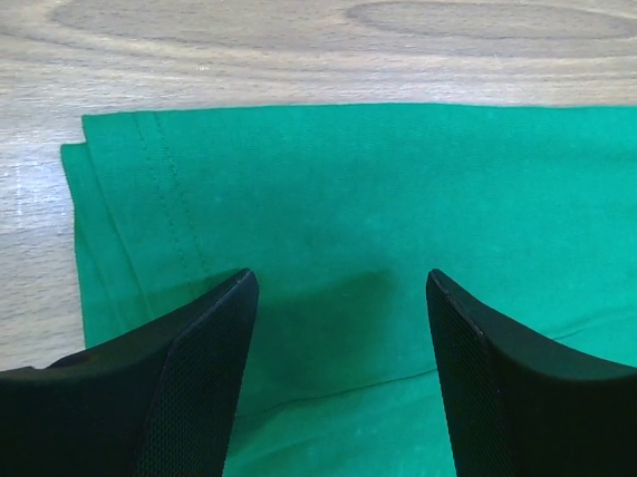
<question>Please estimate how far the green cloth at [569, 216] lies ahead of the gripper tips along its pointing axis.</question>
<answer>The approach-axis offset between the TCP and the green cloth at [569, 216] is 4.3 centimetres.</answer>
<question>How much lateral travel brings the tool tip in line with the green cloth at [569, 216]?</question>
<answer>Lining my fingers up with the green cloth at [569, 216] takes a sideways move of 9.9 centimetres right.</answer>
